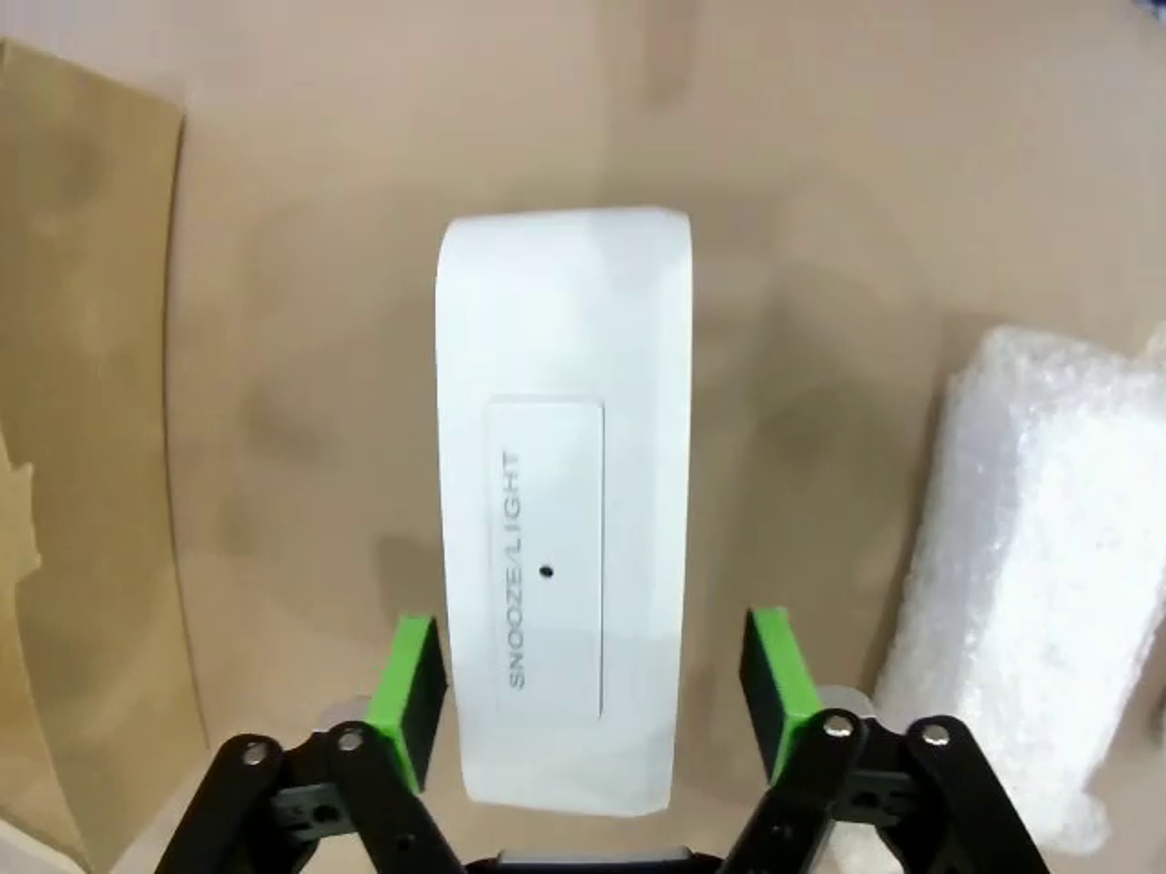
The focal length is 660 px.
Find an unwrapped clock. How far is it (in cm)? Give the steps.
Location: (565, 365)
Opposite edges: (441, 513), (685, 513)
Span in pixels = 685 − 441 = 244 px
True span ≈ 4.5 cm
Distance = focal length × true span ÷ span in pixels = 660 × 4.5 ÷ 244 = 12.2 cm
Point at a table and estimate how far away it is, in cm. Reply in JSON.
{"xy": [877, 217], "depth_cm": 17.7}
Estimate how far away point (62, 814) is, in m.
0.127
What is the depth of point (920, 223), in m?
0.176
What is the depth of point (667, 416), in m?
0.117
